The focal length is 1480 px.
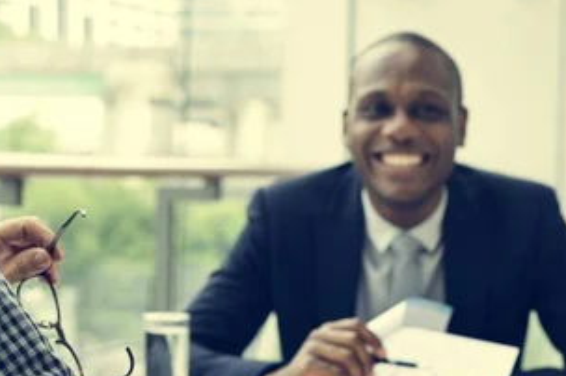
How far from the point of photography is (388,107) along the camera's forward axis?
2811 millimetres

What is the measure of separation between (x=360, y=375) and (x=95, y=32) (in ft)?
12.4

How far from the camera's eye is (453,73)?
2847 mm

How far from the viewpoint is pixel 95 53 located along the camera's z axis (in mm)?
6738

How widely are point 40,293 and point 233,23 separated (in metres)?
4.03

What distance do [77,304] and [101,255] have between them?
19cm

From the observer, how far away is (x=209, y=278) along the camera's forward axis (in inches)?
105

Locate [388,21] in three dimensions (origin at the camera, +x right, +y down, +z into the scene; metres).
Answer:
(0.46, -0.73, 6.54)

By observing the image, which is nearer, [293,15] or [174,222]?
[174,222]

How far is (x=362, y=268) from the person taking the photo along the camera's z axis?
266 cm

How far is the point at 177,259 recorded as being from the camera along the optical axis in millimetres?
3796

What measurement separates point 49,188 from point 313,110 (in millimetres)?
3298

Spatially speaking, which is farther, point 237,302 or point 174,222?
point 174,222

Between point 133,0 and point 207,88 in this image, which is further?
point 207,88

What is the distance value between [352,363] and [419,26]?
4.50 meters

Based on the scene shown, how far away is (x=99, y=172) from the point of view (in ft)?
11.3

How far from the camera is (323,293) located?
2.62 m

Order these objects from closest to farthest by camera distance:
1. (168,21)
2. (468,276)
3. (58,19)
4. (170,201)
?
1. (468,276)
2. (170,201)
3. (58,19)
4. (168,21)

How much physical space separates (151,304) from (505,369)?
1766mm

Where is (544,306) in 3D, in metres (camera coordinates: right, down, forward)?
(0.46, 0.21, 2.63)

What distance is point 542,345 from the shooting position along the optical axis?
12.2ft

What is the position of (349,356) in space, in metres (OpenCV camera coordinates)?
(0.09, 0.24, 2.11)

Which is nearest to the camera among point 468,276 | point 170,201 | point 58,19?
point 468,276
